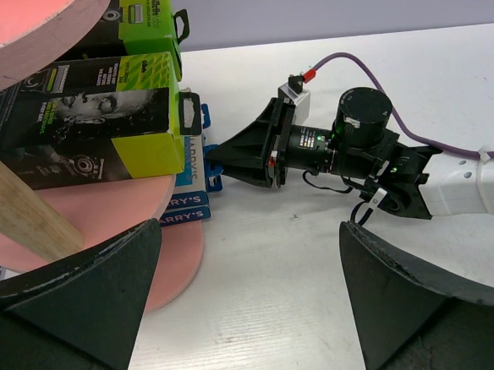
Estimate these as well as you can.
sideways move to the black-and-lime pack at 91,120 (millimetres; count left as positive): 126
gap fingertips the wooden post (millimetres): 143
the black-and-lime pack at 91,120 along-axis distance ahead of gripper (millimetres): 116
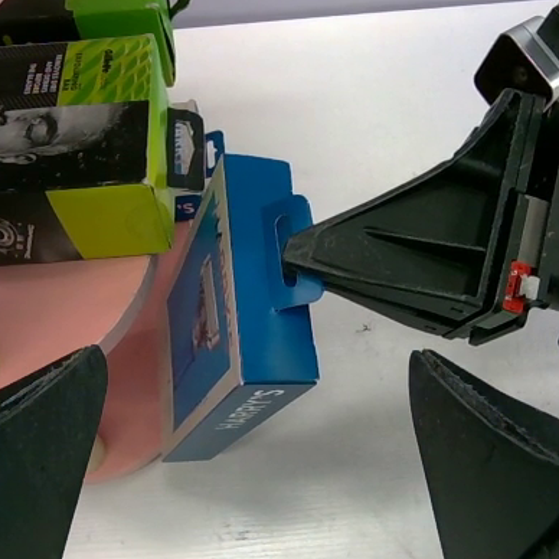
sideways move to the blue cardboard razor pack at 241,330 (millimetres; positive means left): 10
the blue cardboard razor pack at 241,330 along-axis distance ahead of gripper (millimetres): 49
